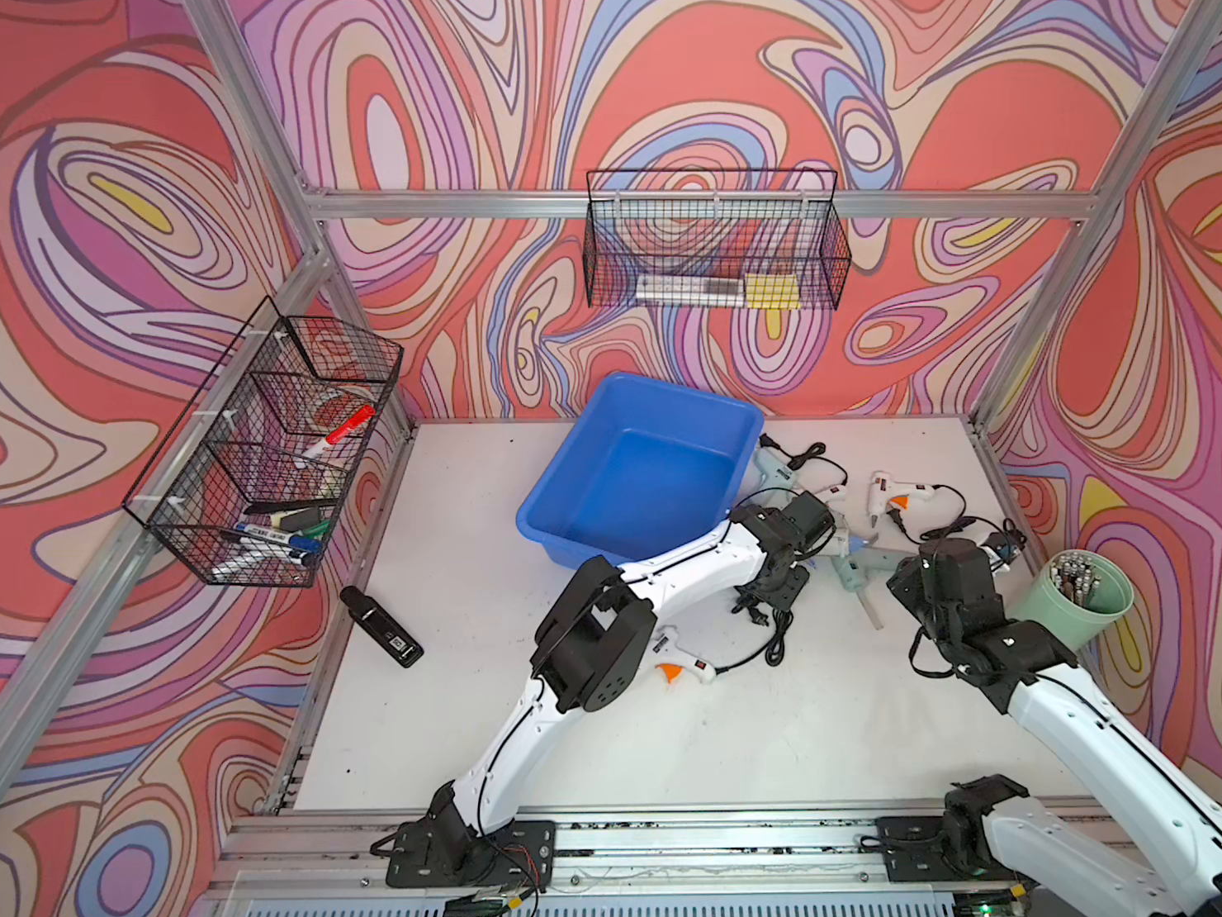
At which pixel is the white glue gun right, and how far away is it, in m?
(927, 508), 1.090 m
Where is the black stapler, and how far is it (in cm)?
(406, 652), 89.1 cm
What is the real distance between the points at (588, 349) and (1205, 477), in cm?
93.7
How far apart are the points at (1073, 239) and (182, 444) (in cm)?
126.6
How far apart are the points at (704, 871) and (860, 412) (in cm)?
89.2
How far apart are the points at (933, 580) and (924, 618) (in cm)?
7.8
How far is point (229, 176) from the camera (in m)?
0.78
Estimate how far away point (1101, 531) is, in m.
0.94
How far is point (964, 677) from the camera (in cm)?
58.6
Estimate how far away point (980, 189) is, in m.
0.93
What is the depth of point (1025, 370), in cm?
112.9
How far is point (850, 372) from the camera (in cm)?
118.4
